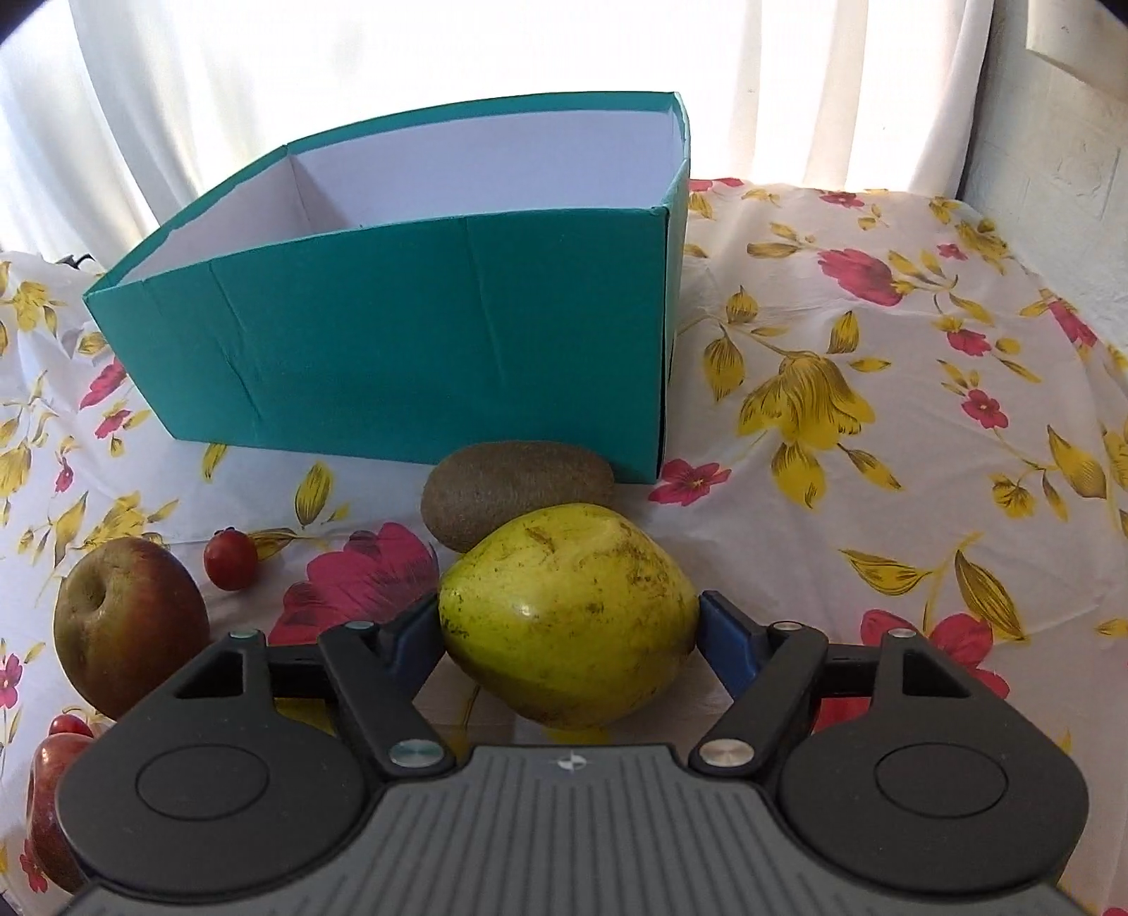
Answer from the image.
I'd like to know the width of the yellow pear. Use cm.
A gripper closing on the yellow pear needs an opening of about 5.2 centimetres.

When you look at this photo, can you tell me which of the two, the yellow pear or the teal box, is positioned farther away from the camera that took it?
Between the yellow pear and the teal box, the more distant from the lens is the teal box.

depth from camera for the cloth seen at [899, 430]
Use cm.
The range from the camera to the cloth seen at [899, 430] is 20.8 centimetres.

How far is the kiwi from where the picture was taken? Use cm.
Seen from the camera, the kiwi lies at a depth of 16.6 centimetres.

